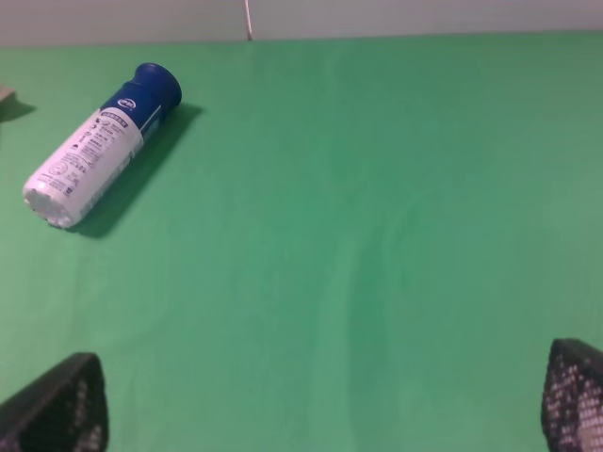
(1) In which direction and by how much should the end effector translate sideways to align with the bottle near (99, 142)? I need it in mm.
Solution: left by 166 millimetres
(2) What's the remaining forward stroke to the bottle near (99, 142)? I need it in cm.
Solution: 36 centimetres
